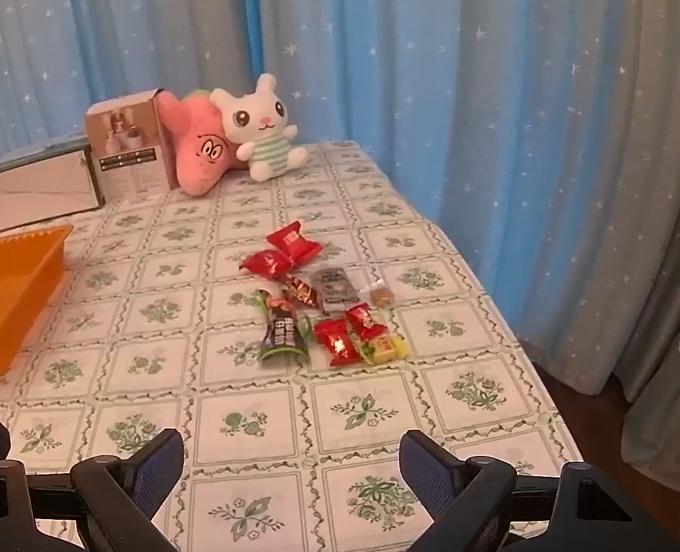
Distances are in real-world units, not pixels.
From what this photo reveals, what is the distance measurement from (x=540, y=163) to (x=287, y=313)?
0.858 m

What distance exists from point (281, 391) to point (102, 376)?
0.188m

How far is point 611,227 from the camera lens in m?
1.032

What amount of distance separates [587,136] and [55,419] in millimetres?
1181

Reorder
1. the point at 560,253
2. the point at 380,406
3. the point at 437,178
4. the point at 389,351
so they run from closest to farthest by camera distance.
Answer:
the point at 380,406, the point at 389,351, the point at 437,178, the point at 560,253

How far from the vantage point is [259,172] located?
74.9 cm

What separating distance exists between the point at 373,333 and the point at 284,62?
0.679 metres

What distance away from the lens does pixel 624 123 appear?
0.898m

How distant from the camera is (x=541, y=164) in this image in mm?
1013

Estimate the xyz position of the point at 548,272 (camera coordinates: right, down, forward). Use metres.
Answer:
(0.606, -0.024, 1.197)

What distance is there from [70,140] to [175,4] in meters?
0.385

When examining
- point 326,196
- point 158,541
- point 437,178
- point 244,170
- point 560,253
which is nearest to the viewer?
point 158,541

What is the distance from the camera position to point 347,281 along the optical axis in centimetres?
48.7

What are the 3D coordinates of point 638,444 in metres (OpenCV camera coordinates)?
(0.917, 0.463, 1.053)

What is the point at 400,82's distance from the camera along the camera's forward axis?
3.064 ft

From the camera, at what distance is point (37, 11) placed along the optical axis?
2.565 ft

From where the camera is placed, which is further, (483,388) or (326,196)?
(326,196)

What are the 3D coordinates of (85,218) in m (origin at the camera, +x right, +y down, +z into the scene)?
(-0.458, -0.117, 0.715)

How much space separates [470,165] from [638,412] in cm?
90.8

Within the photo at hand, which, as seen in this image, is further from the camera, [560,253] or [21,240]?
[560,253]

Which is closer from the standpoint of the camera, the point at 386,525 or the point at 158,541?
the point at 158,541

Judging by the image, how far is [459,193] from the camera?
3.466ft

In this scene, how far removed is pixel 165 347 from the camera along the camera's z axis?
1.421 ft
